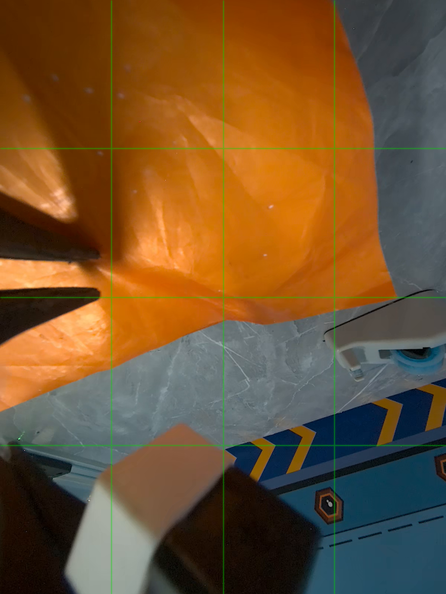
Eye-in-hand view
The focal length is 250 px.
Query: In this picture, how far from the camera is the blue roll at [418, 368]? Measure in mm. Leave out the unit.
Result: 250
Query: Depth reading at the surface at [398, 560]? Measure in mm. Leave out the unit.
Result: 398
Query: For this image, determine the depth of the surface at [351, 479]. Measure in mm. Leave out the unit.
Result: 467
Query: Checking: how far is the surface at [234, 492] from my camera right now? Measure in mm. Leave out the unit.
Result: 70
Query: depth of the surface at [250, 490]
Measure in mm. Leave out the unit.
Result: 72
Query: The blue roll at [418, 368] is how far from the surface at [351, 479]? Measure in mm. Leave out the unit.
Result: 332
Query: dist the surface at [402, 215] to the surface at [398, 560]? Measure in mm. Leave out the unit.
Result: 505
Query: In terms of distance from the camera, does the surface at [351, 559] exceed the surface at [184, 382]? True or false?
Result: true
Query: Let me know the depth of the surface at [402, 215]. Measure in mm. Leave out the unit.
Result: 191
